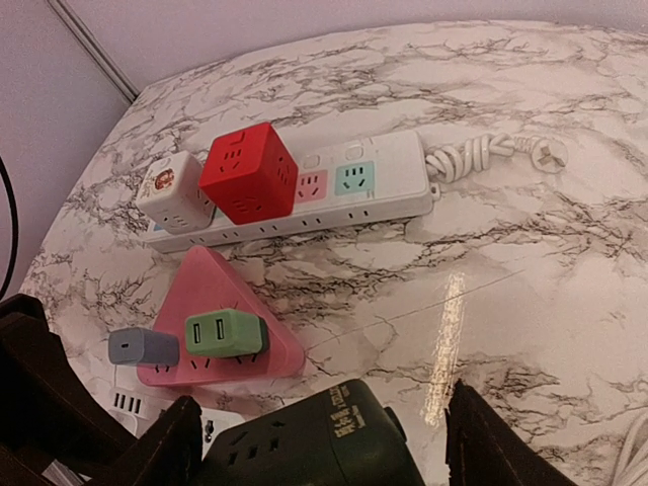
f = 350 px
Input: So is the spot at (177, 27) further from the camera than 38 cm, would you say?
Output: yes
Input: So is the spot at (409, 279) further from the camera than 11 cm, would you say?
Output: yes
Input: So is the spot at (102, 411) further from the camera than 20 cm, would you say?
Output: no
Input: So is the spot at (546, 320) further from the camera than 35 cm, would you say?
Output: no
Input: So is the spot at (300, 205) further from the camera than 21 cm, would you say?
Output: yes
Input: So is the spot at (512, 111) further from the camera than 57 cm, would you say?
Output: no
